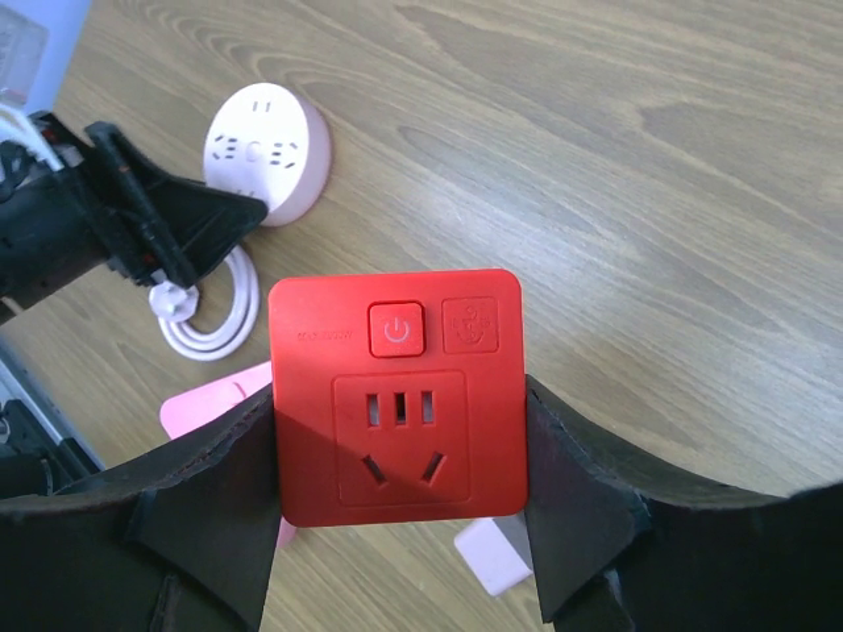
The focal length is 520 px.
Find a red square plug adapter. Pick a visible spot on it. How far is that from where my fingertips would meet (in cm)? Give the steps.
Where the fingertips would meet: pixel (405, 387), depth ≈ 14.9 cm
Red square plug adapter: pixel (399, 368), depth ≈ 12.0 cm
Forward = object depth − fingertip depth = 12.0 − 14.9 = -2.9 cm
Right of the fingertips ≈ 0.0 cm
Down from the fingertips ≈ -0.8 cm
Distance = √(forward² + right² + down²) = √((-2.9)² + 0.0² + (-0.8)²) = 3.0 cm
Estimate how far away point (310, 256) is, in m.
0.388
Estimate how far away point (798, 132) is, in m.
0.256
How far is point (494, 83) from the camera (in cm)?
32.8
